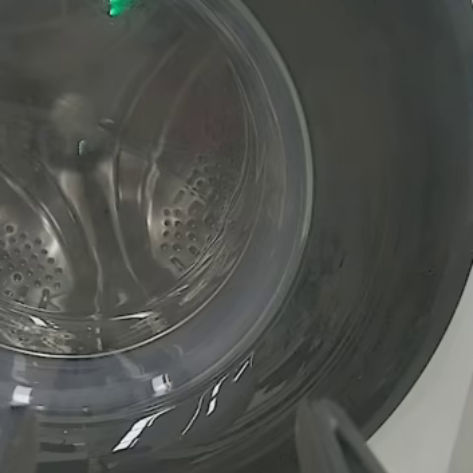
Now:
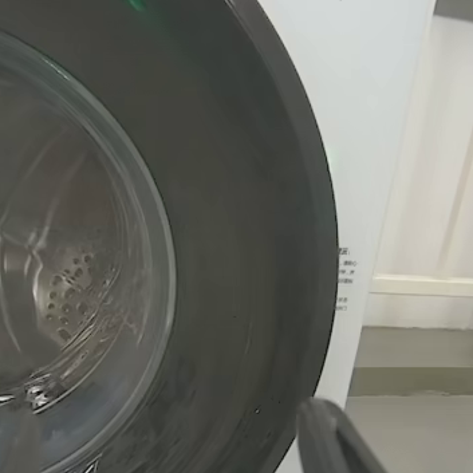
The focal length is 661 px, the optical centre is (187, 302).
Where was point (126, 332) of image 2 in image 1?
[257, 246]
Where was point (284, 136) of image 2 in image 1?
[430, 18]
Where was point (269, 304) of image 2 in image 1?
[413, 206]
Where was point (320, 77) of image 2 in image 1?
out of view
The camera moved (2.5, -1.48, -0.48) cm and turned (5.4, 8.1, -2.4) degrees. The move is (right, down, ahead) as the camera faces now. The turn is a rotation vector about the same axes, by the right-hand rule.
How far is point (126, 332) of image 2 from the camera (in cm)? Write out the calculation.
Same point in image 1: (257, 246)
Lens distortion: small
Without the rotation = (257, 246) rotated by (-5.4, -8.1, 2.4) degrees = (164, 310)
Disparity in x = 164 - 126 = 38 px
Pixels from centre = 164 - 187 = -23 px
Depth = (focal length * move right - pixels from centre * move ahead) / disparity = (661 * 2.5 - (-23) * (-0.48)) / 38 = (1652.5 - 11.04) / 38 = 1641.46 / 38 = 43.2 cm
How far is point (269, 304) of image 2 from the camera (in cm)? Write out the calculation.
Same point in image 1: (413, 206)
Lens distortion: small
Without the rotation = (413, 206) rotated by (-5.4, -8.1, 2.4) degrees = (314, 279)
Disparity in x = 314 - 269 = 45 px
Pixels from centre = 314 - 187 = 127 px
Depth = (focal length * move right - pixels from centre * move ahead) / disparity = (661 * 2.5 - 127 * (-0.48)) / 45 = (1652.5 - (-60.96)) / 45 = 1713.46 / 45 = 38.1 cm
